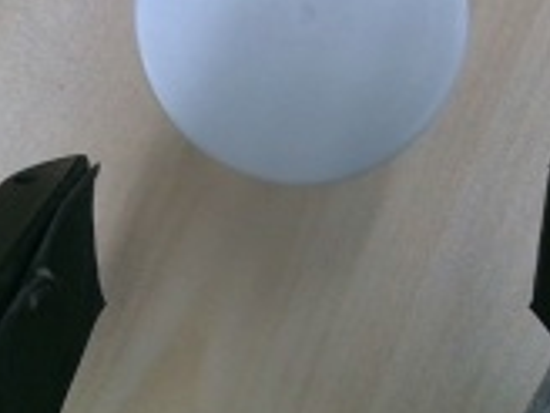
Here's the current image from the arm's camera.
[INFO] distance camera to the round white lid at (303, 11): 0.085m
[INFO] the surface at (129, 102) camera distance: 0.137m
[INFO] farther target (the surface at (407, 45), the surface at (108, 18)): The surface at (108, 18)
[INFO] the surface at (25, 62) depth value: 0.133m
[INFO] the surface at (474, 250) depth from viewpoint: 0.153m
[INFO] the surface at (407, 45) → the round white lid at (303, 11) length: 0.013m
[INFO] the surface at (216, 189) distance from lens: 0.143m
